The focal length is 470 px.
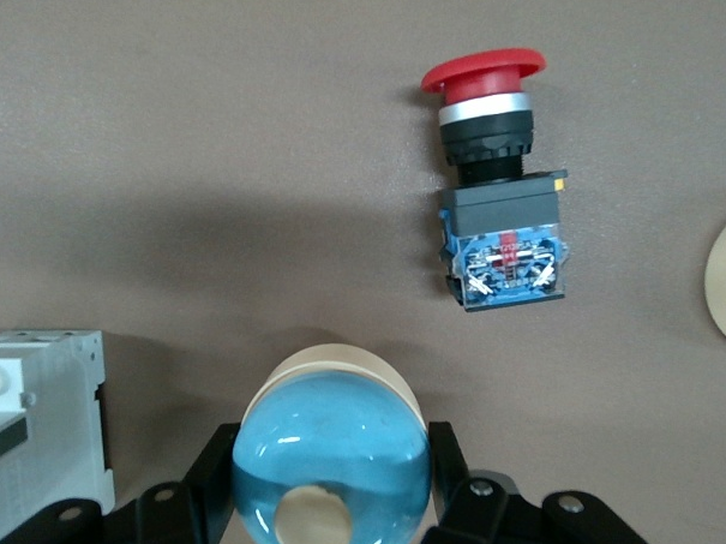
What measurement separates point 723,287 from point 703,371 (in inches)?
1.37

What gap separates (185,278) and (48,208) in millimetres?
56

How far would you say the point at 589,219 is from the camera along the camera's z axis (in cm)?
17.1

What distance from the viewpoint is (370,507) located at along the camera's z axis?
11.8cm

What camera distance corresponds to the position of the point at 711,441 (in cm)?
18.1

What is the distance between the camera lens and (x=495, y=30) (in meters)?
0.163

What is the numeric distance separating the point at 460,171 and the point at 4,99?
0.163 metres

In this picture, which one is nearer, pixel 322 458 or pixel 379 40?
pixel 322 458

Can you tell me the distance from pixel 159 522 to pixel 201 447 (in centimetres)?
8.5

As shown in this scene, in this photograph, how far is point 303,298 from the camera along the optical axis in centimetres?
17.5

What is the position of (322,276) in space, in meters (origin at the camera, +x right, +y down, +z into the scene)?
(-0.015, 0.002, 0.174)

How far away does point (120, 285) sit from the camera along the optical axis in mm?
174

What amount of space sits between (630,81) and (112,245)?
0.651 feet

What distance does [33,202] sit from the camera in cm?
17.0

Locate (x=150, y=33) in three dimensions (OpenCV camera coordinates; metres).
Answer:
(-0.075, -0.084, 0.163)

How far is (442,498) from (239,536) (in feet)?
0.346

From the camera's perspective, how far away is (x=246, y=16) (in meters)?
0.163

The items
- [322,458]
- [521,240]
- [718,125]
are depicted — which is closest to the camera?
[322,458]

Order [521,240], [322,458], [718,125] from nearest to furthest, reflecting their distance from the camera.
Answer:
[322,458]
[521,240]
[718,125]

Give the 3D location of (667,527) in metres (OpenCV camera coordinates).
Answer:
(0.124, 0.104, 0.186)

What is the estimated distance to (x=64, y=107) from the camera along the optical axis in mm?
166

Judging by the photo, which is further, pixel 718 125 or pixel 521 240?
pixel 718 125

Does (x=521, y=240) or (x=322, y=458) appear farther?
(x=521, y=240)
